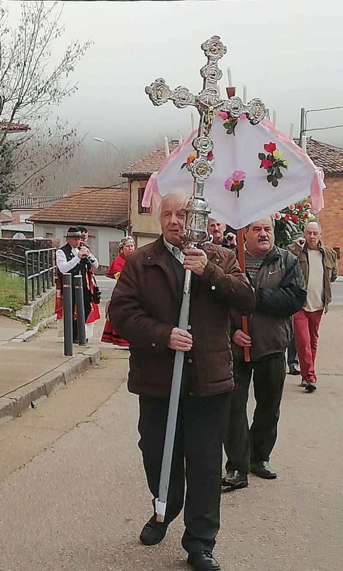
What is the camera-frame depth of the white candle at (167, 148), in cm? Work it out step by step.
Edge pixels: (165, 136), (168, 156)
True size across the view ~ 15.7 cm
Apparent size = sqrt((168 - 165)**2 + (156 - 136)**2) = 20 px
Focal length ~ 750 px
Depth = focal length * true size / apparent size = 750 * 15.7 / 20 = 588.8 cm
